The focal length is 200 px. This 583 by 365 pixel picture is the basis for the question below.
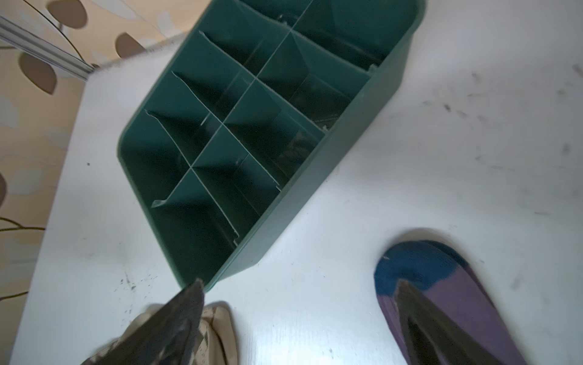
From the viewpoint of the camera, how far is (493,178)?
7.23 inches

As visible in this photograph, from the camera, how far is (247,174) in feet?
0.935

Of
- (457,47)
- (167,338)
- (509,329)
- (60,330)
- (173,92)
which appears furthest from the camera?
(60,330)

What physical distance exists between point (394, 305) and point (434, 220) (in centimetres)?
8.2

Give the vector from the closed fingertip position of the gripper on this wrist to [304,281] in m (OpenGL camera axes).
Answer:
(0.009, -0.058, -0.133)

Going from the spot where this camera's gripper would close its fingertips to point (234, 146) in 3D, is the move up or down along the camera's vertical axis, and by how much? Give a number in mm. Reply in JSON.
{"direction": "up", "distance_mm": 87}

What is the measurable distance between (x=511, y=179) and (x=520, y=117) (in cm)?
5.5

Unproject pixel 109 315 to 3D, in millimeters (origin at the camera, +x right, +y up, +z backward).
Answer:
(-308, -210, -333)

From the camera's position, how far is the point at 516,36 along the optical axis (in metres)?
0.199

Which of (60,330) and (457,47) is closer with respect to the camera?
(457,47)

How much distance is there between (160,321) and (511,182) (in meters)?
0.261

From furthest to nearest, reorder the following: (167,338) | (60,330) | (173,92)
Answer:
(60,330)
(173,92)
(167,338)

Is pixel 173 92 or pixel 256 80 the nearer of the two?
pixel 256 80

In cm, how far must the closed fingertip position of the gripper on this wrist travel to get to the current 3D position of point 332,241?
13.7

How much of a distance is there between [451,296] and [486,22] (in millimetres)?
255

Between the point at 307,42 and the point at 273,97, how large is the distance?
2.43 inches

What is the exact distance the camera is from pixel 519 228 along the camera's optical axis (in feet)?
0.561

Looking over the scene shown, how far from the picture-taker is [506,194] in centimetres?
17.8

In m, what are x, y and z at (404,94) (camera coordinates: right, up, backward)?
(0.119, 0.087, -0.228)

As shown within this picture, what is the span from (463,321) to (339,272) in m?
0.103

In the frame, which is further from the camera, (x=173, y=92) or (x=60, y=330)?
(x=60, y=330)

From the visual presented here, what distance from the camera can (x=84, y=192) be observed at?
434mm

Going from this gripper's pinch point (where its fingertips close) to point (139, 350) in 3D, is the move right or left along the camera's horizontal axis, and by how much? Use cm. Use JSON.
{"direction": "left", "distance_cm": 4.4}

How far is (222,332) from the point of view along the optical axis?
23.9 cm

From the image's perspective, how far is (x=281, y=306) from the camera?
23.1 cm

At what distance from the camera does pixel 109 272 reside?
1.161ft

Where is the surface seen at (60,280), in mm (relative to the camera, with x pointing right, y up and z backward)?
(-470, -190, -404)
